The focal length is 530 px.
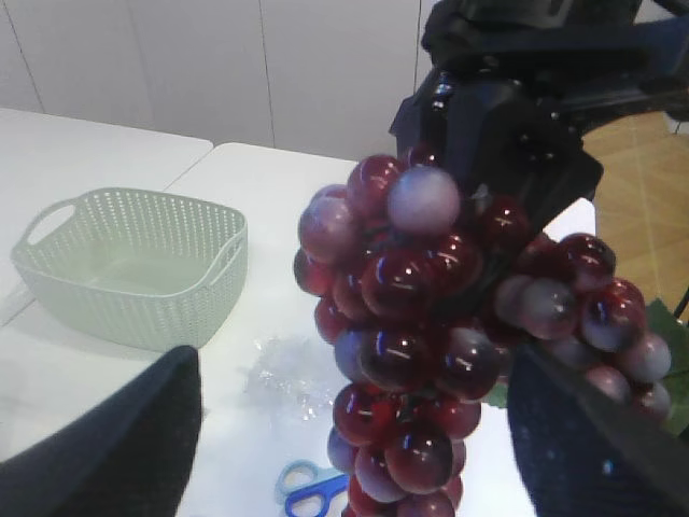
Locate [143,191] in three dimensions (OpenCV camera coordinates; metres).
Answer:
(-0.229, -0.057, 0.605)

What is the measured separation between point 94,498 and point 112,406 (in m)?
0.019

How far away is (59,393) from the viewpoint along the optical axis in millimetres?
495

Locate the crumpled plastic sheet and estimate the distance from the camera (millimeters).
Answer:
(284, 372), 508 millimeters

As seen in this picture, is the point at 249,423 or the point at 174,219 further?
the point at 174,219

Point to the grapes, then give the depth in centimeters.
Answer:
[431, 323], 16.0 centimeters

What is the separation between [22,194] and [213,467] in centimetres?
55.2

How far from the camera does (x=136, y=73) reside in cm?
148.7

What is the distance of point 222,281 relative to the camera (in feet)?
1.709

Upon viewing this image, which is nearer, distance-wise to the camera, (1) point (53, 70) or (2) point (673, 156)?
(1) point (53, 70)

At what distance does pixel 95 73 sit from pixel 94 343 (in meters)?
1.034

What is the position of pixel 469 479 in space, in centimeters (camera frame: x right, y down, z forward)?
(10.0, 19.2, 42.9)

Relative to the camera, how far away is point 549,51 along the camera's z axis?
15.9 cm

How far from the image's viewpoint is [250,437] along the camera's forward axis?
0.458m

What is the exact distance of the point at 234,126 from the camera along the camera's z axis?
1.524m

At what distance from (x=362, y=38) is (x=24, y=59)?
2.447ft

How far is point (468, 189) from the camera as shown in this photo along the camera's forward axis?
17.0 cm

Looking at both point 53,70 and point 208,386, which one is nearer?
point 208,386

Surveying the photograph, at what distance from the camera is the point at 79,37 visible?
4.179ft
